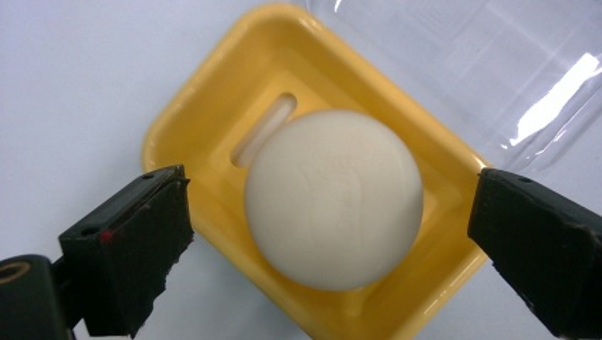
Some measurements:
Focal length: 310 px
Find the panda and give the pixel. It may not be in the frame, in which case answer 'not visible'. not visible
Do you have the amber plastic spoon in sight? nope
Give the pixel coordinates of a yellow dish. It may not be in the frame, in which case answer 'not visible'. 213,121
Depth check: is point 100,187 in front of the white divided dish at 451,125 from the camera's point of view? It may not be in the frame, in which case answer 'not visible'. not visible
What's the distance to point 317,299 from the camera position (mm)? 127
